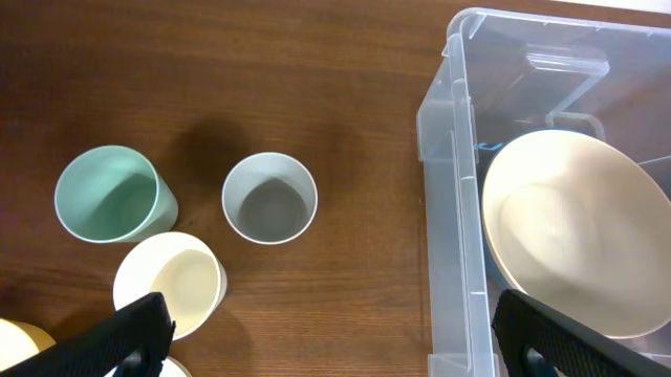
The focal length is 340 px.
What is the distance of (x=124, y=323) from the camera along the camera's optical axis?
0.07 m

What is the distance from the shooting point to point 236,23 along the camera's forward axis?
0.42m

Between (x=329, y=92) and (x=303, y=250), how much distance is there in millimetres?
188

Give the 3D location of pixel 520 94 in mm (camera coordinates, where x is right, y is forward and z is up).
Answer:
(206, 377, 106)

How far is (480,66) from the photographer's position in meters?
0.34

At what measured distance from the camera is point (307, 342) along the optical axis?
0.33m

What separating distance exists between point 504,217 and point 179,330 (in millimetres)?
330

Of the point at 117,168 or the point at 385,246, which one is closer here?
the point at 117,168

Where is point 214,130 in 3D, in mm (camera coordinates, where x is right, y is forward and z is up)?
(-135, 377, 66)

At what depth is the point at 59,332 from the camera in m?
0.31

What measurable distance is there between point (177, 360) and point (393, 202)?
26.2cm

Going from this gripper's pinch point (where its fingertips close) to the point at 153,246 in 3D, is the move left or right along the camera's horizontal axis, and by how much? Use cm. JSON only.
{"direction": "left", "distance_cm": 14.2}

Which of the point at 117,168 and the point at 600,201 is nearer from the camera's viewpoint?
the point at 117,168

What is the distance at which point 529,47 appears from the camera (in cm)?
31.7

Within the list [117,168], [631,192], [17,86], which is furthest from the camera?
[17,86]

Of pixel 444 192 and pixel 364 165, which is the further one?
pixel 364 165

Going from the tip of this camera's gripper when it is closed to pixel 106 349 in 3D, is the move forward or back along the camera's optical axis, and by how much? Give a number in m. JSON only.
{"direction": "back", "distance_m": 0.026}

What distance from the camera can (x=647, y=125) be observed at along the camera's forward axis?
1.196 ft

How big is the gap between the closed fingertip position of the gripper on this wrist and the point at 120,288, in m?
0.23

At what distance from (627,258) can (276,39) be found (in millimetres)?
446

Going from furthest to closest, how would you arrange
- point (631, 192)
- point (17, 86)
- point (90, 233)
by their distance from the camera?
point (17, 86) → point (631, 192) → point (90, 233)

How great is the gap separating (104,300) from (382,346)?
0.882 feet

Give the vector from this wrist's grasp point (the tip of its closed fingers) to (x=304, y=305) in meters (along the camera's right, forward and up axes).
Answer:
(-0.030, 0.241, -0.081)

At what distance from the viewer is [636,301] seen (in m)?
0.30

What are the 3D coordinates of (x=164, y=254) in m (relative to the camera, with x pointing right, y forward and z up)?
(-0.148, 0.291, -0.056)

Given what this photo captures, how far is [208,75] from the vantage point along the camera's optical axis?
395 millimetres

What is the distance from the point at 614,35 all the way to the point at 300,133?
31.3cm
